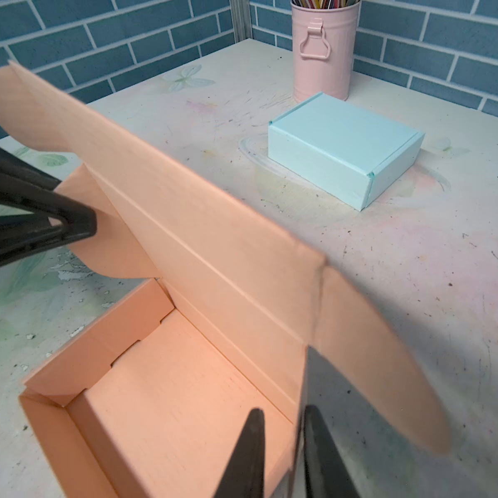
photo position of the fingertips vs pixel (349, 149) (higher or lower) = lower
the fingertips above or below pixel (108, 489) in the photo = above
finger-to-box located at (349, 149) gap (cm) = 28.0
